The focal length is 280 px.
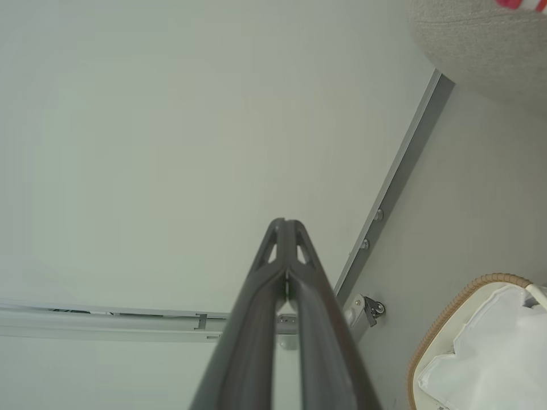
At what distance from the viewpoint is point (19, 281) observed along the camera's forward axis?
2.302ft

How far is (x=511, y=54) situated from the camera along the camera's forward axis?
7.79 inches

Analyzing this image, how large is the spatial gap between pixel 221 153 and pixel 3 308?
2.297ft

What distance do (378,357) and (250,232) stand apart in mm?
495

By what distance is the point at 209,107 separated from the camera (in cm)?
58.0

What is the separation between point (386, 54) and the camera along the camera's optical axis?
564 mm

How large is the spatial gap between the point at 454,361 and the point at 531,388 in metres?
0.097

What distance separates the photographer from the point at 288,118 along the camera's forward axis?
24.07 inches

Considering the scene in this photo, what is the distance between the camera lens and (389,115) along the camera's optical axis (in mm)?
632

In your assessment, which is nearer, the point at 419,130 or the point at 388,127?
the point at 388,127

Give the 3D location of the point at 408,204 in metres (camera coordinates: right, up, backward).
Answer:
(0.358, 0.001, -0.732)

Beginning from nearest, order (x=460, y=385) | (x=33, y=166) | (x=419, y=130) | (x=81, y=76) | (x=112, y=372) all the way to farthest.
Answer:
(x=460, y=385)
(x=81, y=76)
(x=33, y=166)
(x=112, y=372)
(x=419, y=130)

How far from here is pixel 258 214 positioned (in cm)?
72.6

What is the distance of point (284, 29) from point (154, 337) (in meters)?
0.796

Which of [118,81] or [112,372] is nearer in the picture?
[118,81]

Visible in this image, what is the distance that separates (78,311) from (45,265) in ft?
0.582

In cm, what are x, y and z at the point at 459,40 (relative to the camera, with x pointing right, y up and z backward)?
(16.4, 14.6, -23.8)

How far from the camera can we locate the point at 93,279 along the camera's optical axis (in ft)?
2.412

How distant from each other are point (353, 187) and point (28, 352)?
2.844ft

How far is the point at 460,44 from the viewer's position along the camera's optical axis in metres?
0.240

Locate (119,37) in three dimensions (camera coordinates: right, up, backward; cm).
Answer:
(-26.9, 29.4, -48.4)

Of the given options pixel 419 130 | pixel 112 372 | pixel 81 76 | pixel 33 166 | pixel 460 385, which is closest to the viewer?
pixel 460 385

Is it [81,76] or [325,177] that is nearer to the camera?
[81,76]
